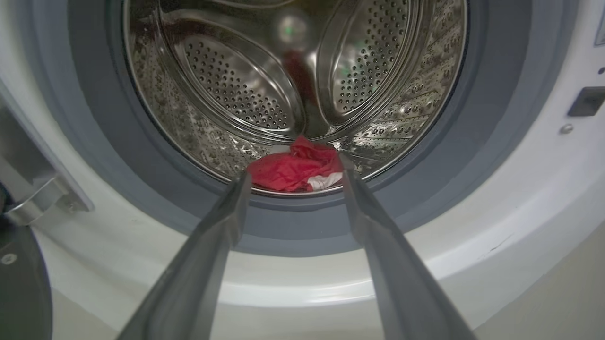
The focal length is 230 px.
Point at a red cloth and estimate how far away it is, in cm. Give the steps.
Location: (282, 170)
Opposite edges: (286, 152), (308, 191)
Apparent size = sqrt((308 - 286)**2 + (191 - 152)**2) = 45 px
True size ~ 6.7 cm
Distance from the camera = focal length * true size / apparent size = 230 * 6.7 / 45 = 34.2 cm
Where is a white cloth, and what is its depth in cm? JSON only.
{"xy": [320, 182], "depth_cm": 31.7}
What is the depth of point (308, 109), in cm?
56.8
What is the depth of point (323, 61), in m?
0.50
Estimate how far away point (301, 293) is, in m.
0.30
